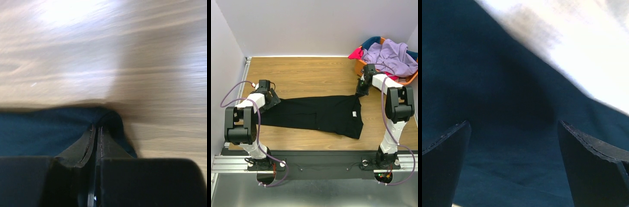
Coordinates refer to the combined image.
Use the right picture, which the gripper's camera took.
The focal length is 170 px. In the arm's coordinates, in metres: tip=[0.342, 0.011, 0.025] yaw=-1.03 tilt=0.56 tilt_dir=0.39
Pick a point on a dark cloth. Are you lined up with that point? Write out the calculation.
Dark cloth: pixel (445, 64)
Going straight down, the gripper lands at: (513, 120)
Gap right in the picture ≈ -0.052 m
Gap up in the picture ≈ 0.052 m
Picture right, in the arm's axes = (cos(yaw), sin(yaw)) = (cos(-1.03), sin(-1.03)) = (0.515, -0.857)
Picture up, in the arm's axes = (-sin(yaw), cos(yaw)) = (0.857, 0.515)
Move = gap right × picture right + gap up × picture up = -0.052 × (0.515, -0.857) + 0.052 × (0.857, 0.515) = (0.018, 0.071) m
New position = tip + move = (0.342, 0.011) + (0.018, 0.071) = (0.360, 0.082) m
Distance to move = √(0.018² + 0.071²) = 0.073 m
Lined up (within 0.02 m)? 0.073 ≥ 0.02, so no
